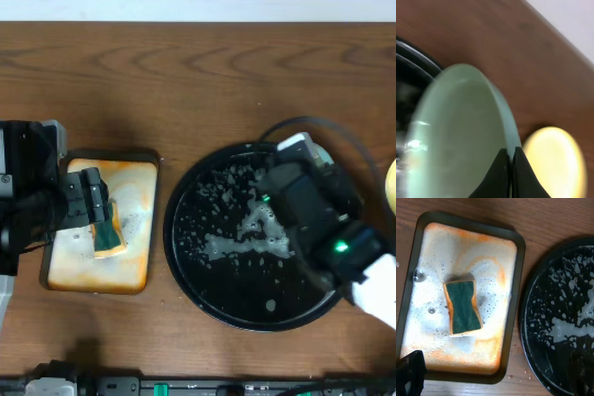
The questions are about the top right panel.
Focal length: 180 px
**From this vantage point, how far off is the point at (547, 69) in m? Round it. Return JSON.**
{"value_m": 0.47}

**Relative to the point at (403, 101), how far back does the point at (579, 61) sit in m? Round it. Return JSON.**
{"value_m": 0.35}

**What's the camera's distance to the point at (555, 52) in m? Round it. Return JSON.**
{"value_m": 0.51}

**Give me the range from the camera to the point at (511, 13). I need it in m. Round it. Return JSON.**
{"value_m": 0.43}

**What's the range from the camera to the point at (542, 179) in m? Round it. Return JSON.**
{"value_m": 0.35}

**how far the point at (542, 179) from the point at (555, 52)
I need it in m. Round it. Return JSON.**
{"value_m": 0.35}

